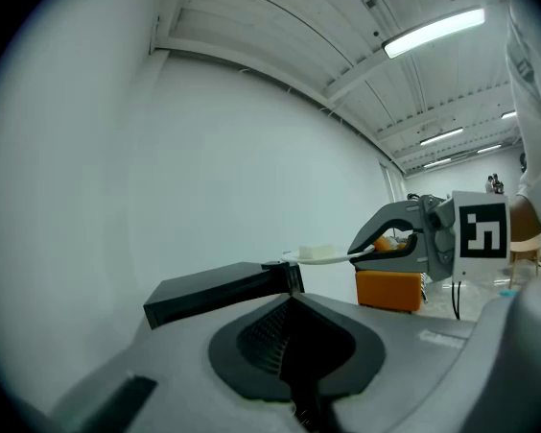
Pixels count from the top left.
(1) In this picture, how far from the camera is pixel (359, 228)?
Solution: 61.2 in
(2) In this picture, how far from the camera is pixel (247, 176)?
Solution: 35.8 in
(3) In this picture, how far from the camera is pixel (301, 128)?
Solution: 52.5 in
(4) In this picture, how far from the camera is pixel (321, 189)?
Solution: 50.5 in
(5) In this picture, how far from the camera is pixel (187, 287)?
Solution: 13.8 in
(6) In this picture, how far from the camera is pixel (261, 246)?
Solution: 33.6 in
